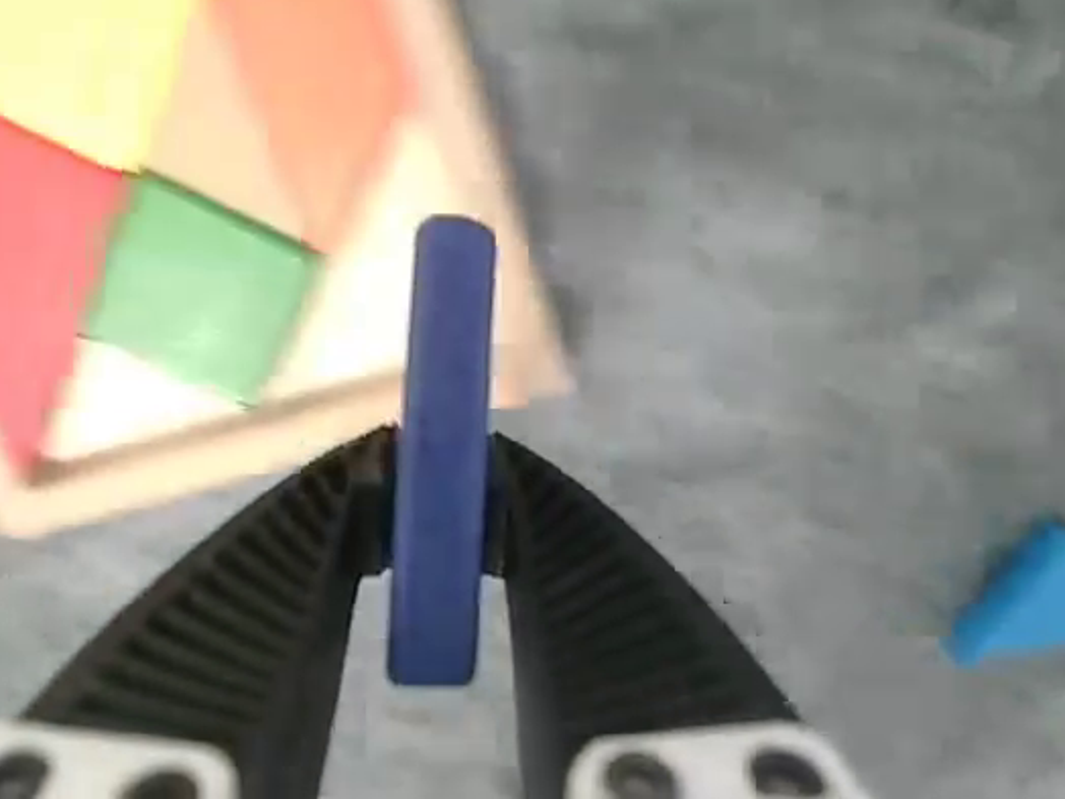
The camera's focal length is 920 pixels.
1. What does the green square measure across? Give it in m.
About 0.036 m.
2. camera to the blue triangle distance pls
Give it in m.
0.183 m, roughly.
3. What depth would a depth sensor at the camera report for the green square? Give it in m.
Around 0.176 m.
